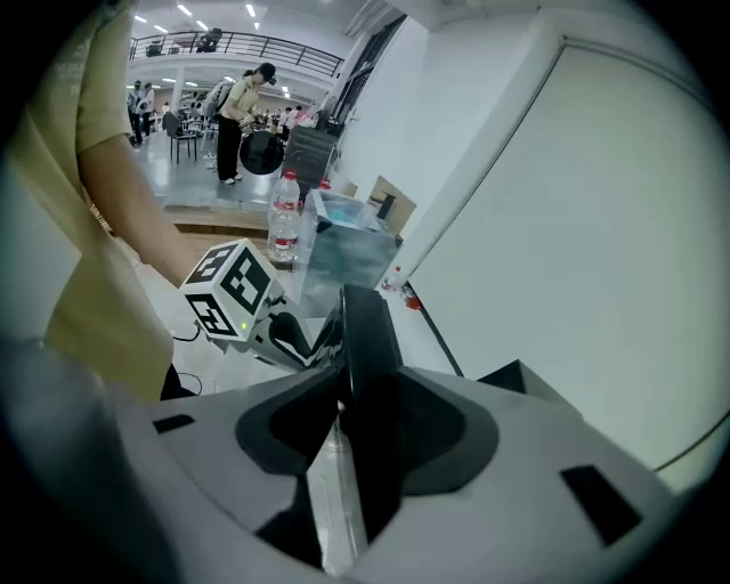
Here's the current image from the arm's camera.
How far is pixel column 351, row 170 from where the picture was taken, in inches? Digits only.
73.0
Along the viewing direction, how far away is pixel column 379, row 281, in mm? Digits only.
1255
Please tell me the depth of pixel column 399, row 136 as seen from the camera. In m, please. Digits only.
1.105
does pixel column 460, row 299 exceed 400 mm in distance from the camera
Yes
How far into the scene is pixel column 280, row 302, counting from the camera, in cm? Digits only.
23.0
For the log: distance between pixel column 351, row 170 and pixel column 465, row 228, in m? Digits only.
1.617
